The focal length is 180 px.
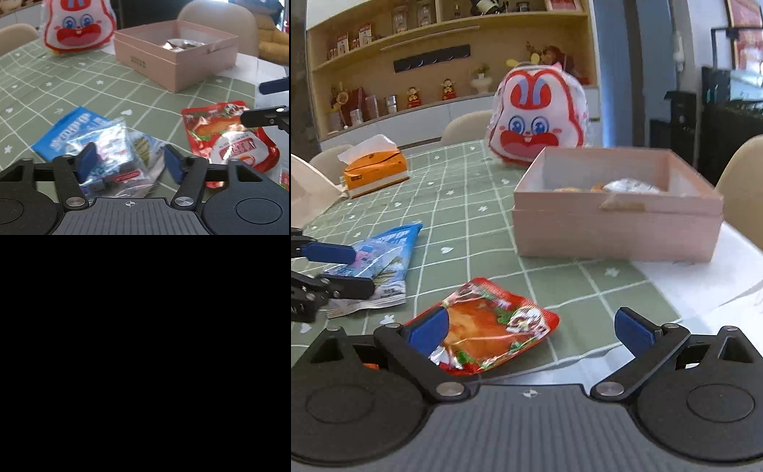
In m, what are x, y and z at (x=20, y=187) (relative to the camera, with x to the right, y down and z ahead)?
(-0.050, 0.030, 0.060)

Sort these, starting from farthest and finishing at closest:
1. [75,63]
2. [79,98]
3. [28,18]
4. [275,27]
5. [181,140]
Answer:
[275,27] → [28,18] → [75,63] → [79,98] → [181,140]

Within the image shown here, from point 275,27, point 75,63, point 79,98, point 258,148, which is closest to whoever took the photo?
point 258,148

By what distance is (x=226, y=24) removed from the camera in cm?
65.2

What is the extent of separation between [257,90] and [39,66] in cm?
51.3

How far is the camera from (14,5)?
92.3cm

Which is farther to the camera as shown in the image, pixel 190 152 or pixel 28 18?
pixel 28 18

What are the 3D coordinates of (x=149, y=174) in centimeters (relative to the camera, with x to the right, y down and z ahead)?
(0.5, 5.4, 17.1)

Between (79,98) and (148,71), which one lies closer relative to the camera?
(79,98)

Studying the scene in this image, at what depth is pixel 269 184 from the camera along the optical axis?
64 mm

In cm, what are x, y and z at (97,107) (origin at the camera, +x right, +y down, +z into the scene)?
(-7.0, -1.5, 27.0)

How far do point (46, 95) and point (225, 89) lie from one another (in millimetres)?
318

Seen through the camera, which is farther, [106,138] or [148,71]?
[148,71]

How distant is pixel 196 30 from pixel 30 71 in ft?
1.453

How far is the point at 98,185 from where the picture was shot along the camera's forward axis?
148 mm

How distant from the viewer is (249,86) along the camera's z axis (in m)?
0.298

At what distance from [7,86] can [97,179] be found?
374 mm

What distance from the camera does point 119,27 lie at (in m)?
2.276

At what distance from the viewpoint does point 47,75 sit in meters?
0.375

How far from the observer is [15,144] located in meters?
0.209

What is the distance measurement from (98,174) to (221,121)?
15.4cm

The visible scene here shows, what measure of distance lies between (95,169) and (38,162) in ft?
0.299

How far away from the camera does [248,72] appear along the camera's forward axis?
341mm
